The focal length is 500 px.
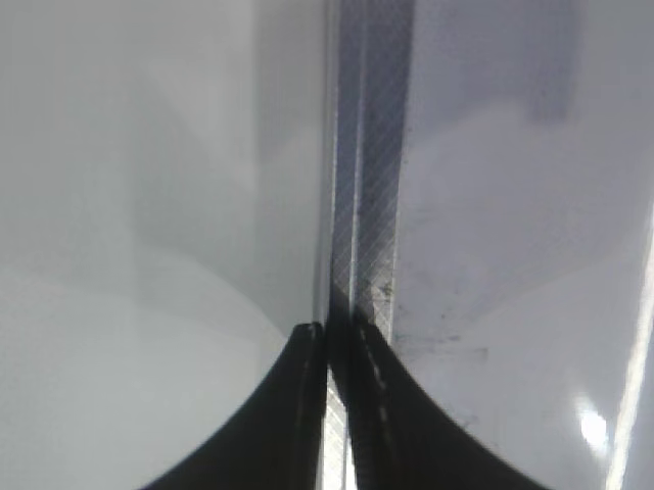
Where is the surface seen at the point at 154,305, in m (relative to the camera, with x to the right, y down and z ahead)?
(-0.042, 0.019, 0.123)

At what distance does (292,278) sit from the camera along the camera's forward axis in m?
0.13

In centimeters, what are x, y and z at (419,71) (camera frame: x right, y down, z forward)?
(2.0, -3.3, 10.7)

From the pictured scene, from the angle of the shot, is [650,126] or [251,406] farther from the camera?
[650,126]

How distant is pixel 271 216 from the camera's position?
0.398 ft

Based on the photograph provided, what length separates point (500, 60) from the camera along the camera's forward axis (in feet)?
0.36

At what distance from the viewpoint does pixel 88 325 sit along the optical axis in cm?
12.2

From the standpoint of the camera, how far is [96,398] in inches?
4.99

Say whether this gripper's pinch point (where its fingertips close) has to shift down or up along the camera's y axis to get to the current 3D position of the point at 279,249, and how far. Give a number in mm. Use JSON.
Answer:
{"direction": "up", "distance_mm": 30}

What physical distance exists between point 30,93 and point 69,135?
1.1cm

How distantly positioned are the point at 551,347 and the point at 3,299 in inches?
5.20

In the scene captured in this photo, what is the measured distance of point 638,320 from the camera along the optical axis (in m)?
0.13

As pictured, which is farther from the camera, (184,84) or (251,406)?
(184,84)

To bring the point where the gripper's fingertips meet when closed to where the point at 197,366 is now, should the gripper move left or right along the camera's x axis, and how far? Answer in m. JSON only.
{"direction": "left", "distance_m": 0.036}

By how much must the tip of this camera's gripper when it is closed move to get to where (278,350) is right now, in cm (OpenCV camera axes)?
(-1.5, -0.4, 1.1)

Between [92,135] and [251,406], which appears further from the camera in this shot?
[92,135]

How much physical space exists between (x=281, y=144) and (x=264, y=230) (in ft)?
0.07

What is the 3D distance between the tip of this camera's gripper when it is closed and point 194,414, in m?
0.04

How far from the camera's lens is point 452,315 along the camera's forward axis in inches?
4.77

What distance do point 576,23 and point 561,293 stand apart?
6.4 cm

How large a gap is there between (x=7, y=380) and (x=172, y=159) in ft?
0.22

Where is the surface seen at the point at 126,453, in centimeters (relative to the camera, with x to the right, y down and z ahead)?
(-5.2, 5.9, 13.2)

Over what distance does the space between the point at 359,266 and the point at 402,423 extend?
43 millimetres

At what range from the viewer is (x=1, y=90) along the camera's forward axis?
106 mm

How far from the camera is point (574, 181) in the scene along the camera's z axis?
0.395 ft
